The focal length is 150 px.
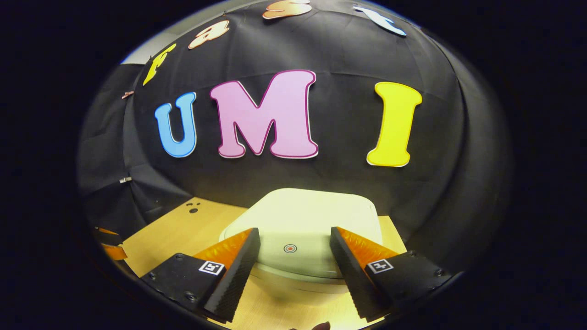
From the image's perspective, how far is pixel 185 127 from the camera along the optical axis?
0.449m

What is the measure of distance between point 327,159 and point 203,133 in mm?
470

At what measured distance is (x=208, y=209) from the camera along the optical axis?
67.2 centimetres

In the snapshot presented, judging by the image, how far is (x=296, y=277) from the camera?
10.9 centimetres

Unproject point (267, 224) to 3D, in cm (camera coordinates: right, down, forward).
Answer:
(-3.7, 8.6, 18.7)

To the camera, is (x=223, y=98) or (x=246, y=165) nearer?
(x=223, y=98)

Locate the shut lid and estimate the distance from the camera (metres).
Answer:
(302, 220), 0.198 metres

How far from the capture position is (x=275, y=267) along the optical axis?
0.120 m

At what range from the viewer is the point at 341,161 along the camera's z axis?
0.432 metres

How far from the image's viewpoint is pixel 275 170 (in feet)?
1.634

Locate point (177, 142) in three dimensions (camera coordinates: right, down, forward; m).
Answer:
(-0.517, -0.137, 0.485)

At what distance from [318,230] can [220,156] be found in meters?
0.486

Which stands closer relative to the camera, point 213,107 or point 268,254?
point 268,254

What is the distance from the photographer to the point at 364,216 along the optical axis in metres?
0.197

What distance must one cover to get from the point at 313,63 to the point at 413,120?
34.9 cm

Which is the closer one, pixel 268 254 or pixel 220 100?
pixel 268 254

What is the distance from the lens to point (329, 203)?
0.243 m

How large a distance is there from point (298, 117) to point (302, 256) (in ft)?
1.234
